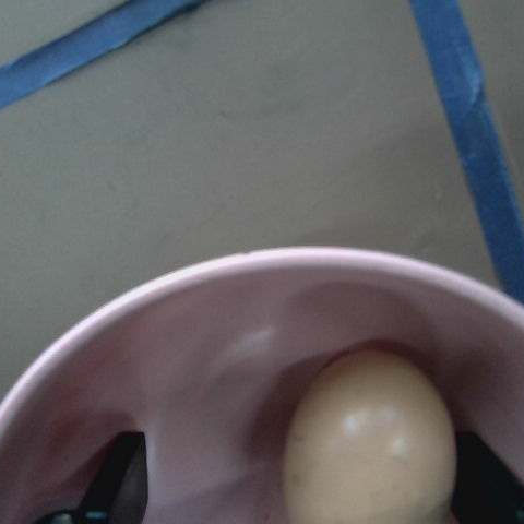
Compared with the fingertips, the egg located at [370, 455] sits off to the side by 1.4 cm right.
